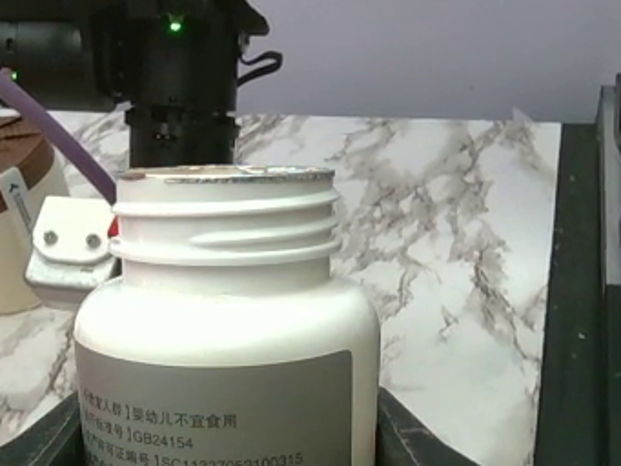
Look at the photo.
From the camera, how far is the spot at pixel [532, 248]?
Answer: 20.9 inches
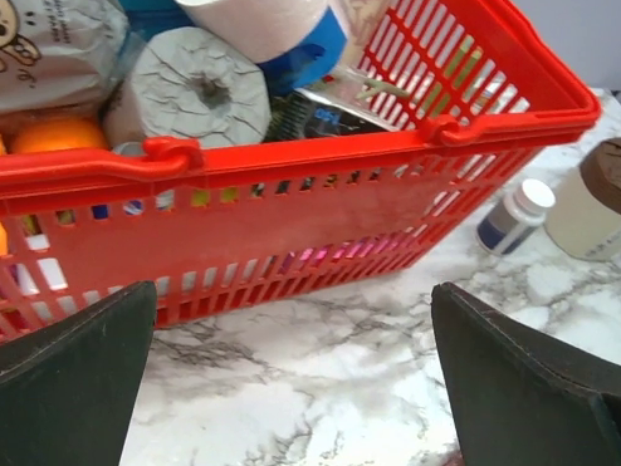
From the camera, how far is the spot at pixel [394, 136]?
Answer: 10.5 inches
